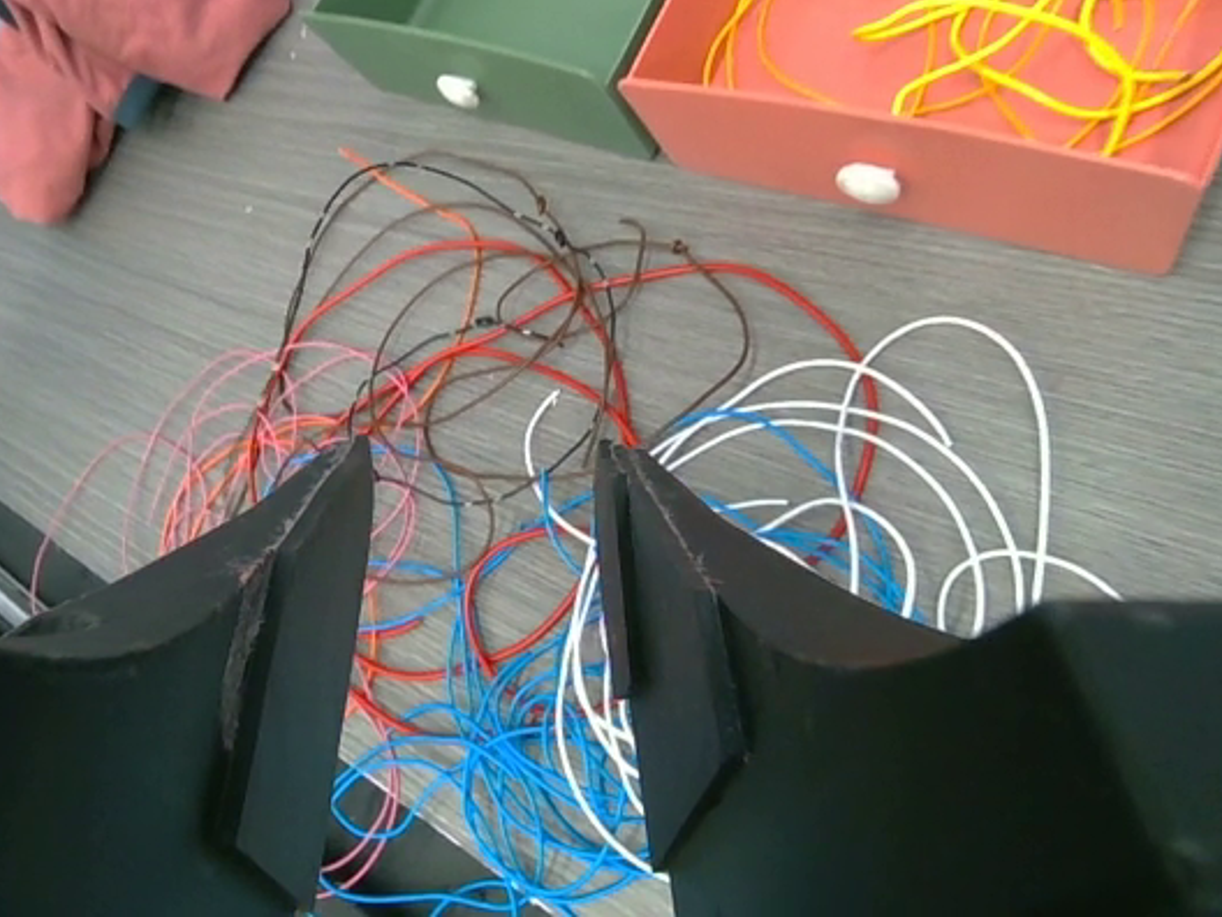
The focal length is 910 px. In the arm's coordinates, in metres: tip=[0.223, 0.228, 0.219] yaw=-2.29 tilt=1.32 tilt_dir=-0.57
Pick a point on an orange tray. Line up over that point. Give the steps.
Orange tray: pixel (1123, 211)
Going straight down, the gripper lands at: (785, 616)
Gap right in the picture ≈ 0.121 m
Gap up in the picture ≈ 0.102 m
Picture right, in the arm's axes = (cos(yaw), sin(yaw)) = (cos(-2.29), sin(-2.29)) = (-0.659, -0.752)
Picture up, in the arm's axes = (-sin(yaw), cos(yaw)) = (0.752, -0.659)
Move = gap right * picture right + gap up * picture up = 0.121 * (-0.659, -0.752) + 0.102 * (0.752, -0.659) = (-0.003, -0.158) m
New position = tip + move = (0.223, 0.228) + (-0.003, -0.158) = (0.220, 0.070) m
Distance to move = sqrt((-0.003)^2 + (-0.158)^2) = 0.158 m
Lined up to begin with (within 0.02 m)? 0.158 >= 0.02, so no
